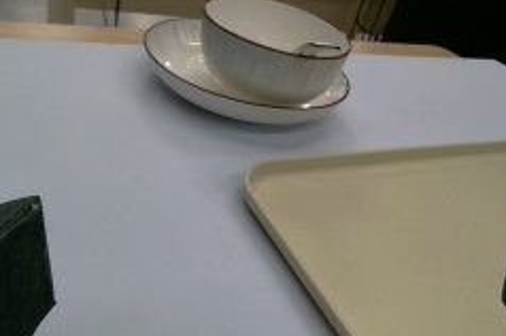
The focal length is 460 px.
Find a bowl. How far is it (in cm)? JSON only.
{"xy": [268, 26], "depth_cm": 39.7}
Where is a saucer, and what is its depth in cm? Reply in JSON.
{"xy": [175, 37], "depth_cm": 42.6}
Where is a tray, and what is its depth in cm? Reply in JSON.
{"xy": [390, 222], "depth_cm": 30.0}
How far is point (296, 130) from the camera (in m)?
0.380
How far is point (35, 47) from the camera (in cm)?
40.0
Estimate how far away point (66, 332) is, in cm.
19.5
